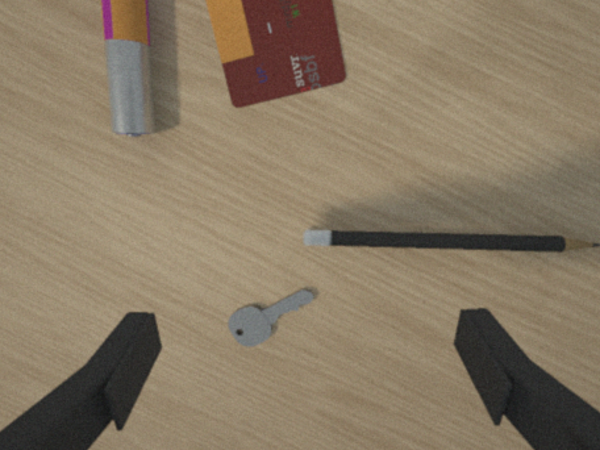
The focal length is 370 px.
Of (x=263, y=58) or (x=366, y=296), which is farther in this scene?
(x=366, y=296)

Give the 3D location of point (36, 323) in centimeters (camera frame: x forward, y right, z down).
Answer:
(21.3, -15.0, 5.6)

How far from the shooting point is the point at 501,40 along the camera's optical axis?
0.490ft

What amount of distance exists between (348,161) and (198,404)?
160 mm

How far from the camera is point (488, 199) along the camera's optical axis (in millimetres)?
165

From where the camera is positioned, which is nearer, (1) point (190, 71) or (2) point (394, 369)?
(1) point (190, 71)

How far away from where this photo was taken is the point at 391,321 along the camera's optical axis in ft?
0.607

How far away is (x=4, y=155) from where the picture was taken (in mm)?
191

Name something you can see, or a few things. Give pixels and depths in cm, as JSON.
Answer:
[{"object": "key", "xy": [263, 317], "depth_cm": 19.0}, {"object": "card", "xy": [273, 29], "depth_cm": 15.9}, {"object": "pen", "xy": [444, 241], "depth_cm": 16.5}, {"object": "battery", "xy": [126, 51], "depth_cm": 15.4}]

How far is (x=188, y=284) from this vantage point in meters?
0.195

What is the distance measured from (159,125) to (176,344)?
0.383ft

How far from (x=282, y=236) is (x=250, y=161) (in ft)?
0.130

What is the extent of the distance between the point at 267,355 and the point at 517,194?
148 millimetres

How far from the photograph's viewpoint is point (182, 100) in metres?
0.173

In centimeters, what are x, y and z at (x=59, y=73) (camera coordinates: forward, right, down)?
(17.7, -11.5, -7.3)

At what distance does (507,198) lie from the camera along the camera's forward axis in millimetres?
164

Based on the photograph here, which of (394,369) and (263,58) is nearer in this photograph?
(263,58)

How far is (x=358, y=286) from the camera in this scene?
0.183 m
